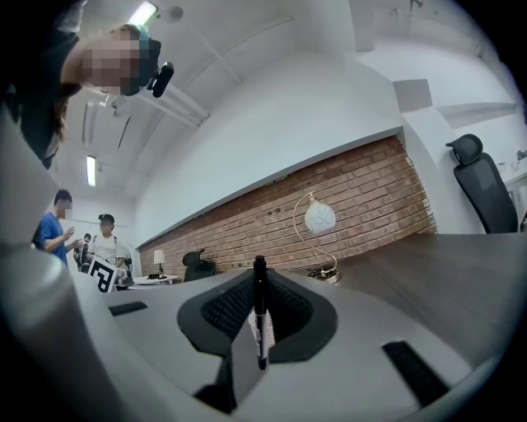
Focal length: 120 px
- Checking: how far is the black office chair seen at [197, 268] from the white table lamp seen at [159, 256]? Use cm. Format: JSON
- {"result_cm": 72.7}
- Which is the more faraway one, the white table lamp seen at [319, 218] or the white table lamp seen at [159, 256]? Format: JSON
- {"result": "white table lamp seen at [159, 256]"}
